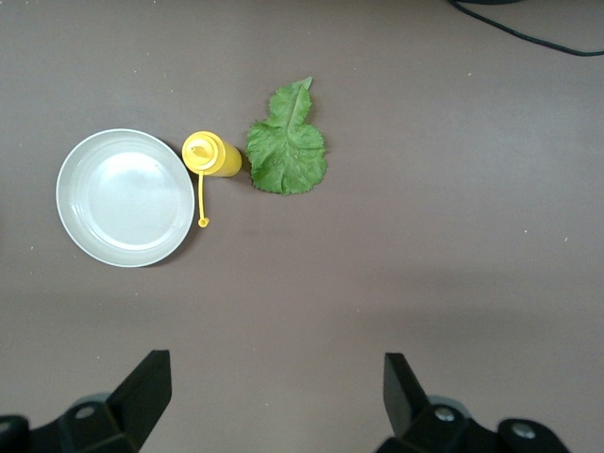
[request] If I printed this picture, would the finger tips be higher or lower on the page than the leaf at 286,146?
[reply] lower
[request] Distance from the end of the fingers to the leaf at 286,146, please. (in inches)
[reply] 15.9 in
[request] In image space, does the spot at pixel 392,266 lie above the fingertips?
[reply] yes
